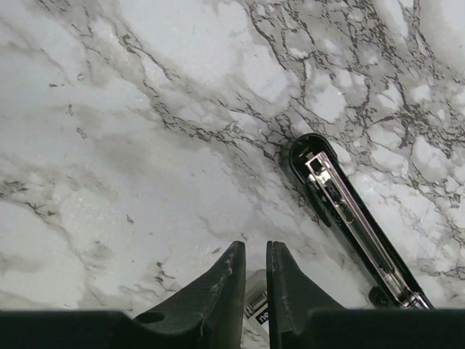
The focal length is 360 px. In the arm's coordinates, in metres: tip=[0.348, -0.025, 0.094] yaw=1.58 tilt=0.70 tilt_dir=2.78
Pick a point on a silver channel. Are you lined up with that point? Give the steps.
Silver channel: pixel (325, 176)
Where the gripper would land if lowered vertically: (225, 206)
Gap right in the image: about 0.054 m
Gap up in the image: about 0.020 m
Image right, in the arm's axes = (cos(yaw), sin(yaw)) = (cos(1.58), sin(1.58)) = (-0.009, 1.000)
Image up, in the arm's axes = (-sin(yaw), cos(yaw)) = (-1.000, -0.009)
Move = gap right * image right + gap up * image up = 0.054 * (-0.009, 1.000) + 0.020 * (-1.000, -0.009) = (-0.020, 0.054) m
Target = tip + move = (0.348, -0.025) + (-0.020, 0.054) = (0.328, 0.029) m
Distance to move = sqrt((-0.020)^2 + 0.054^2) = 0.058 m
Lined up (within 0.02 m)? 0.058 >= 0.02, so no
